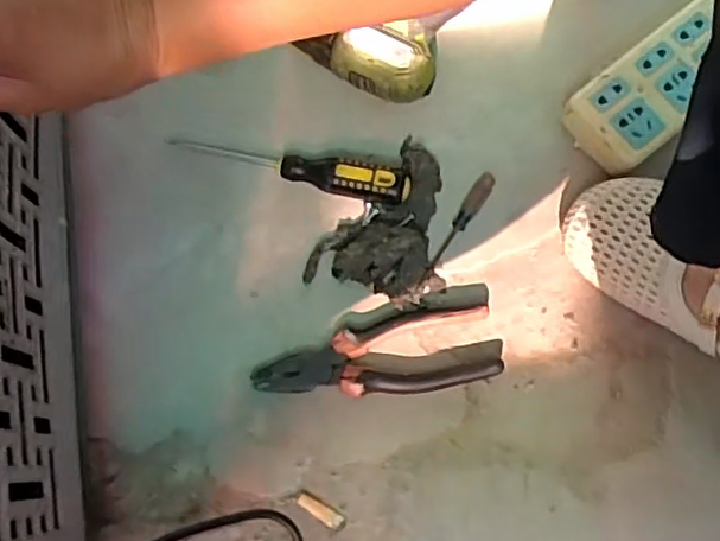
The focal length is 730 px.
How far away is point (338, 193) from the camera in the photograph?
60.4 cm

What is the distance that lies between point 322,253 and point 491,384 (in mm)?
174

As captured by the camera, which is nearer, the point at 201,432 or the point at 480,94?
the point at 201,432

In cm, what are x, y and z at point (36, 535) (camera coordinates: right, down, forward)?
(-18.0, 14.8, 40.5)

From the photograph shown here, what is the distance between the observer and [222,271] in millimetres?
592

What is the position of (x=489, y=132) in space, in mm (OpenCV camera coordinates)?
(113, -121, 635)

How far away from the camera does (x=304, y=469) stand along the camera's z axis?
570mm

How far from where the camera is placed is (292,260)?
1.980ft

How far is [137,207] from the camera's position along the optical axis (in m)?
0.60

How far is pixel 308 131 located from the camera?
0.62 metres

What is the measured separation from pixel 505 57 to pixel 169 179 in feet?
1.01

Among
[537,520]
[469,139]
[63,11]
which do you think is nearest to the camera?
[63,11]

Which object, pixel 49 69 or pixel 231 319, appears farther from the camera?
pixel 231 319

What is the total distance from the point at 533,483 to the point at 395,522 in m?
0.11

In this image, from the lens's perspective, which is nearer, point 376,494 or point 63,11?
point 63,11

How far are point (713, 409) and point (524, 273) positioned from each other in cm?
18.1

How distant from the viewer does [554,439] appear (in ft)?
1.90

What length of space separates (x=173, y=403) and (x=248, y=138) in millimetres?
227

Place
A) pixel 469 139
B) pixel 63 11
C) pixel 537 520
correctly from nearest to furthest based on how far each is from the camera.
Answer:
pixel 63 11, pixel 537 520, pixel 469 139

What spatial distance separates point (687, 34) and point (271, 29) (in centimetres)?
40.5

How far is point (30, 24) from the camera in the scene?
305 millimetres

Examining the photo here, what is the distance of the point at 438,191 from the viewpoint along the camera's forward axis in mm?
612

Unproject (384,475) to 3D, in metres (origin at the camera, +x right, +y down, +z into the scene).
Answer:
(0.020, 0.161, 0.572)
